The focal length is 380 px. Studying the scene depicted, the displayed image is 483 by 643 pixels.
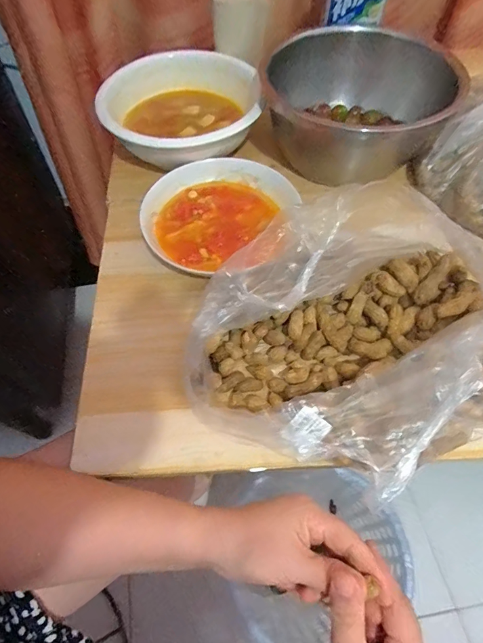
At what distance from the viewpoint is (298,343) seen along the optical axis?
14.30 inches

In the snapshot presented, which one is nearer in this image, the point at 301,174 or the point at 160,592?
the point at 301,174

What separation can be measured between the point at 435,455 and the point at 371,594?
12.5 centimetres

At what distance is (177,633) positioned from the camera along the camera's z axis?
0.654 m

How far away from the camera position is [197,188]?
19.13 inches

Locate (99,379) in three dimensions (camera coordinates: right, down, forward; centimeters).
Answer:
(-14.0, 5.7, 36.4)

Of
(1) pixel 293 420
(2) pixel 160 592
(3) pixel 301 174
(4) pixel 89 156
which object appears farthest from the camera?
(4) pixel 89 156

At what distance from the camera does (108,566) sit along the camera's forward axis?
274 mm

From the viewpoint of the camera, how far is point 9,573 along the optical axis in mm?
263

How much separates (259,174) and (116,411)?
0.336 metres

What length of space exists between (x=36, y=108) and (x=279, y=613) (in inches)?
37.98

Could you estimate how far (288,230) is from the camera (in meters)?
0.365

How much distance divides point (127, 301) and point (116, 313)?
0.017m

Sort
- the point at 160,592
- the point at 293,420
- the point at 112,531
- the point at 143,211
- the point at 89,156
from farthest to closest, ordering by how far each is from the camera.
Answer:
1. the point at 89,156
2. the point at 160,592
3. the point at 143,211
4. the point at 293,420
5. the point at 112,531

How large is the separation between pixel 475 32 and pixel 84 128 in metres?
0.752

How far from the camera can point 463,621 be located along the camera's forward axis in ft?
2.308

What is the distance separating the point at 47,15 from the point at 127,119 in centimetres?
27.2

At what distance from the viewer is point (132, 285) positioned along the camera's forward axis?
16.61 inches

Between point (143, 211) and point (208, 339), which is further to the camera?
point (143, 211)

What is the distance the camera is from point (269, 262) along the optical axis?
1.193 feet

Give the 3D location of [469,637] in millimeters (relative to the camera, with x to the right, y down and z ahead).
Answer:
(410, 570, 685)

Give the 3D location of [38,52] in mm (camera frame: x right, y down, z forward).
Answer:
(-327, -430, 614)

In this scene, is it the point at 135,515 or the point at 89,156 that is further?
the point at 89,156
